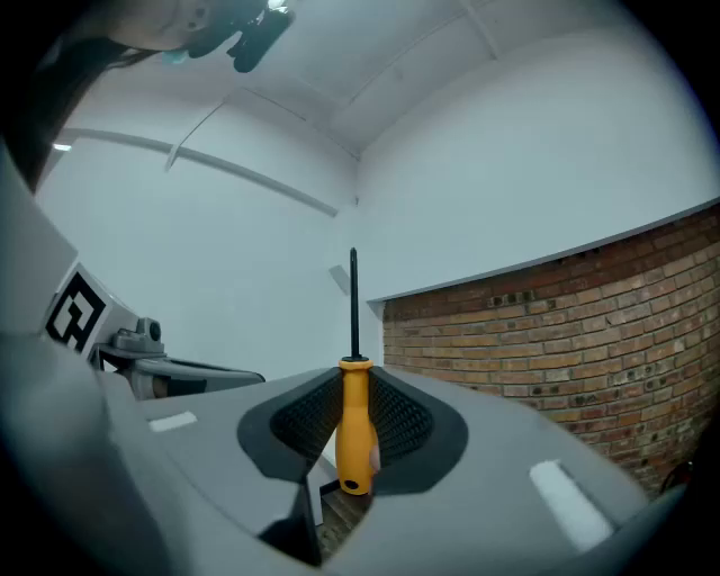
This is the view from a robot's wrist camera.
| Euclidean distance the screwdriver at pixel (353,428) to pixel (266,307) | 0.90 m |
| pixel (212,344) depth estimate | 0.62 m |
| more distant: pixel (390,180) or the screwdriver at pixel (353,428) | pixel (390,180) |
